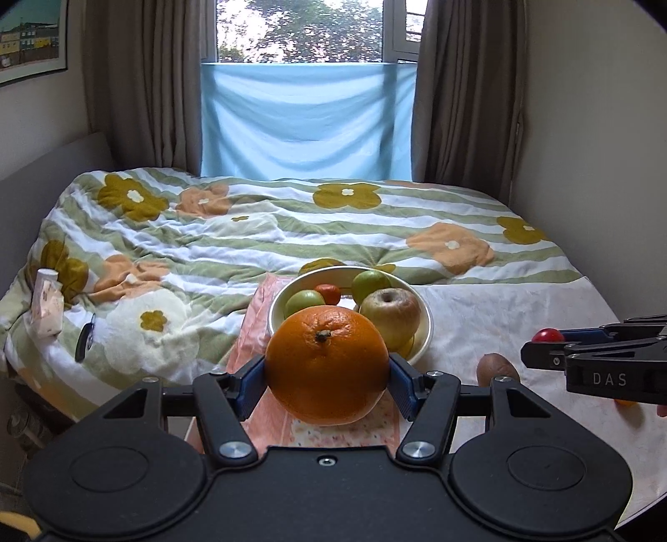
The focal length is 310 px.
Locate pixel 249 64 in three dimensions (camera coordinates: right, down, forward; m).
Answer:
(-0.399, -1.156, 1.253)

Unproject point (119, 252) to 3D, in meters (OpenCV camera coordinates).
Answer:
(-0.687, -0.123, 0.857)

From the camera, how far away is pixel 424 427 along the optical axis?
7.2cm

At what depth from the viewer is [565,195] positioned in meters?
0.99

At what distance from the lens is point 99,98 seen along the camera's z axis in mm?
1067

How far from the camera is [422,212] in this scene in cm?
111.8

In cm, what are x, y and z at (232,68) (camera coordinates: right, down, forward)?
(-48.5, -114.4, 125.3)

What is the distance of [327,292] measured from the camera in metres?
0.41

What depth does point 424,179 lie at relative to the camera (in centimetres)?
156.6

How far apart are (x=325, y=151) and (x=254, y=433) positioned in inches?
61.35

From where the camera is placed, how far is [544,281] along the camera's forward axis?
30.24 inches

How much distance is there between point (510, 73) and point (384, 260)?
4.134 feet

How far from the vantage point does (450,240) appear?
0.96m

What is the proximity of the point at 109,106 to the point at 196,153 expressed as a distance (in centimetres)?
60.7

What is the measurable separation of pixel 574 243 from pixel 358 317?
4.357ft

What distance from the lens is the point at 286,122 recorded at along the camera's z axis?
1462 millimetres

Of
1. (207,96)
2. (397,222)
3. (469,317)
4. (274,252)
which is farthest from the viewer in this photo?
(207,96)

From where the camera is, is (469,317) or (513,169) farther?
(513,169)

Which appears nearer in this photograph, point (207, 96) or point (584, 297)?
point (584, 297)

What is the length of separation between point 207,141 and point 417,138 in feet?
3.72

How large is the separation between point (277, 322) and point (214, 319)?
14.63 inches

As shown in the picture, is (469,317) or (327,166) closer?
(469,317)

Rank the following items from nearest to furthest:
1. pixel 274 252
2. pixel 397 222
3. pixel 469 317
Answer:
pixel 469 317
pixel 274 252
pixel 397 222
